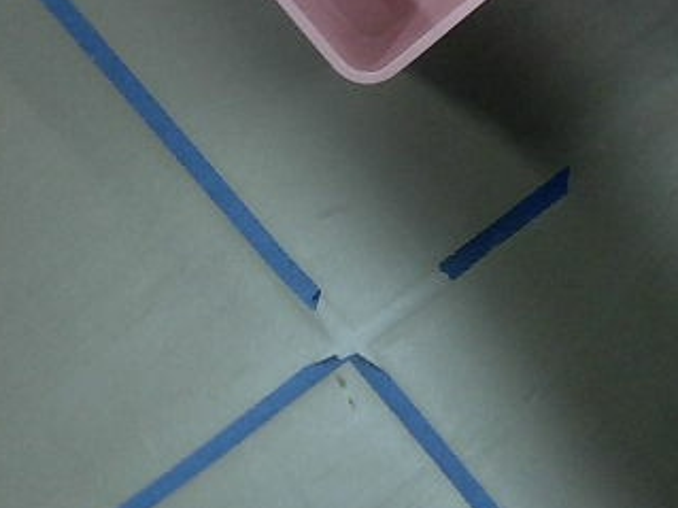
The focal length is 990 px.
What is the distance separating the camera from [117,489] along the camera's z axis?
0.486 metres

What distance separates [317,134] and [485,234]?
89mm

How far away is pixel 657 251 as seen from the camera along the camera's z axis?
1.472 feet

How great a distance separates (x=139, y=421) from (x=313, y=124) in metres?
0.164

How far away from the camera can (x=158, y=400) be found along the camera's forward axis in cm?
47.5

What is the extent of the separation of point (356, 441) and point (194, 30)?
0.673ft

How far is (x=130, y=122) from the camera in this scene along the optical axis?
1.453ft

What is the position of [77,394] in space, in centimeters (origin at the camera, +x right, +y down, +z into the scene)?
(-12.2, 6.5, 47.5)

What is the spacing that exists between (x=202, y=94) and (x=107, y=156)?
0.052 m

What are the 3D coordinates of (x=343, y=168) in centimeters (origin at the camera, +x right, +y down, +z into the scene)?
(0.2, -3.9, 44.5)

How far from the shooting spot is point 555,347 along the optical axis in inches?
18.17

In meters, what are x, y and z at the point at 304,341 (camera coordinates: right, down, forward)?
(-0.016, 0.040, 0.465)

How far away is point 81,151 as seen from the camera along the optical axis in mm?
447

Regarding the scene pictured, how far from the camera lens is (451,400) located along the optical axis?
469mm

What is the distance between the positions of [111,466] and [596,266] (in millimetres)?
248

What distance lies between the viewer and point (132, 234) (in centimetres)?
45.6

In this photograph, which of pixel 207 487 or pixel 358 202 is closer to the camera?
pixel 358 202

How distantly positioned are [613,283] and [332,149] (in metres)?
0.144

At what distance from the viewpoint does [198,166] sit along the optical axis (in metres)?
0.446

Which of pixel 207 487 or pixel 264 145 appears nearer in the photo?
pixel 264 145
